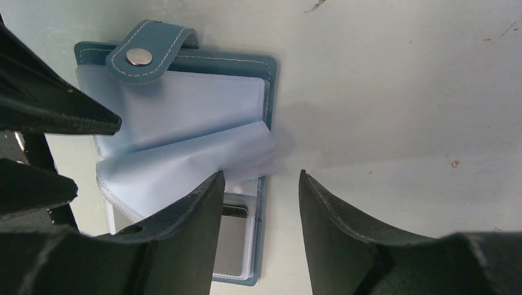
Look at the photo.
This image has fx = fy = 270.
Gripper aimed at the card holder at x=183, y=61, within 3 centimetres? Write 1 for yes and 0 for no.

0

Approach-axis distance from fingertips to the card holder at x=183, y=61, please.

3.9 centimetres

